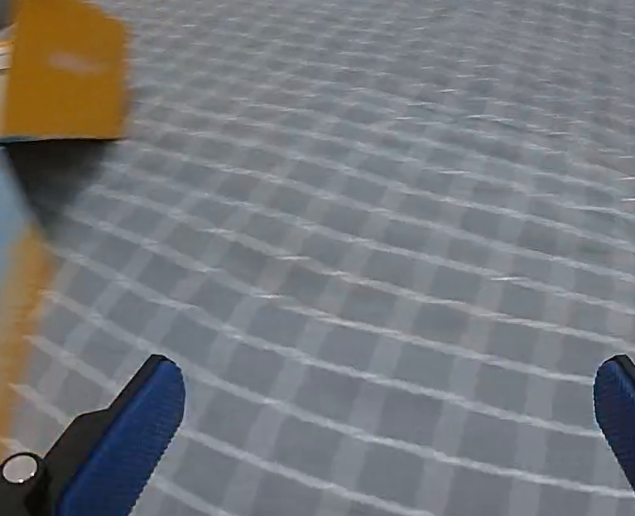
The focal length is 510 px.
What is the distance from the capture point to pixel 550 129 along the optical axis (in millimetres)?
478

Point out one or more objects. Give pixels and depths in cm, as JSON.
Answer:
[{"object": "grey checked bedspread", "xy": [464, 180], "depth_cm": 42.6}]

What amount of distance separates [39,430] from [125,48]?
36.2 cm

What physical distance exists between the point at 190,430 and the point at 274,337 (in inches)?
3.17

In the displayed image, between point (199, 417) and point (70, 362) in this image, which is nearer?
point (199, 417)

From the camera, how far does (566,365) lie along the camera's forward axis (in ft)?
0.96

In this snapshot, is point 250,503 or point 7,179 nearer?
point 250,503

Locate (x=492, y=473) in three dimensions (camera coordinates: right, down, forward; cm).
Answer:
(9.1, 11.9, 24.9)

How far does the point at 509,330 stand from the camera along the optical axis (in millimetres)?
315

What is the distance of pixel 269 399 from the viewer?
291 millimetres

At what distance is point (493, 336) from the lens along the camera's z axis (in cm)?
31.3

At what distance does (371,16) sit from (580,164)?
384mm

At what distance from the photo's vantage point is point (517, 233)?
1.243ft

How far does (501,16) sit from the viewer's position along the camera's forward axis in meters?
0.66

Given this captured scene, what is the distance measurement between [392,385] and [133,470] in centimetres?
22.0

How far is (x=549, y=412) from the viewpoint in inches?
10.65

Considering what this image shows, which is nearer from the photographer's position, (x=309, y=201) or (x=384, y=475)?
(x=384, y=475)

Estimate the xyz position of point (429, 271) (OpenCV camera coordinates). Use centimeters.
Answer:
(7.8, 1.0, 35.4)
